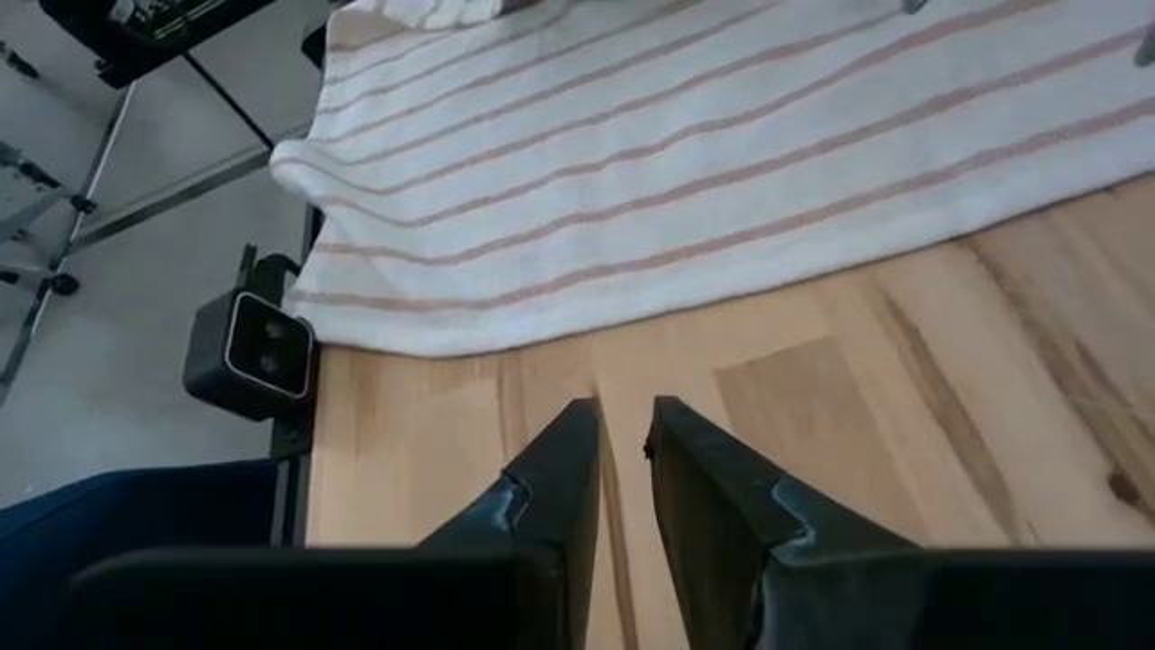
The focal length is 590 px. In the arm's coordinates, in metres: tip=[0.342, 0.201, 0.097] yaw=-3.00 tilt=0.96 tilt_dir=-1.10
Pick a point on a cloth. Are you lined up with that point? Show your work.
Cloth: pixel (596, 163)
Where the gripper would land, going straight down: (743, 524)
Offset right in the picture ≈ -0.045 m
Offset up in the picture ≈ 0.173 m
Picture right, in the arm's axes = (cos(yaw), sin(yaw)) = (cos(-3.00), sin(-3.00)) = (-0.990, -0.141)
Picture up, in the arm's axes = (-sin(yaw), cos(yaw)) = (0.141, -0.990)
Move = offset right × picture right + offset up × picture up = -0.045 × (-0.990, -0.141) + 0.173 × (0.141, -0.990) = (0.069, -0.165) m
Goal = tip + move = (0.342, 0.201) + (0.069, -0.165) = (0.411, 0.036) m
Distance to move = √(0.069² + (-0.165)²) = 0.179 m
Lined up (within 0.02 m)? 0.179 ≥ 0.02, so no
